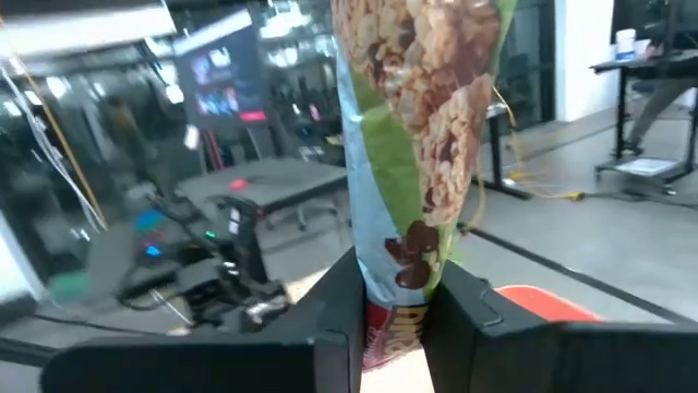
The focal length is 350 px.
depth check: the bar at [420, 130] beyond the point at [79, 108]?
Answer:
no
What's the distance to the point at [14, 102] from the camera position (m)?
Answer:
2.568 m
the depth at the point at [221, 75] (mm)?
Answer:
1128 mm
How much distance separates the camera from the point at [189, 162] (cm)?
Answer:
316.0 cm
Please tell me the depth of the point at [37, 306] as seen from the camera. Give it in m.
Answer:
2.866 m
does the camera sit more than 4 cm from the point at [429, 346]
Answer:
yes
